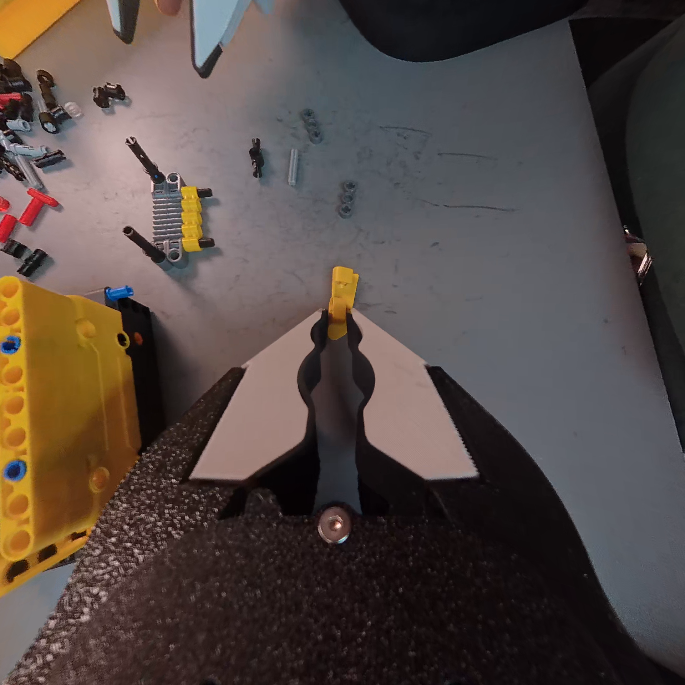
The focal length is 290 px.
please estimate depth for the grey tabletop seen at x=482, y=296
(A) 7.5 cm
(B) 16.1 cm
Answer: B
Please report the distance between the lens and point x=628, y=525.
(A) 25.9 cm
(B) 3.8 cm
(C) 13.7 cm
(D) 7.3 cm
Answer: C
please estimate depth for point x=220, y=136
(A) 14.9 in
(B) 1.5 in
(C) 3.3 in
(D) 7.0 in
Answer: D
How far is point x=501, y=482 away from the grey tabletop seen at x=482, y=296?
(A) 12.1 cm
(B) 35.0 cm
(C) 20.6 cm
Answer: A
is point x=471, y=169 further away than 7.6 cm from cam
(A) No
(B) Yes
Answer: B
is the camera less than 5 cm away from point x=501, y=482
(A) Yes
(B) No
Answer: B
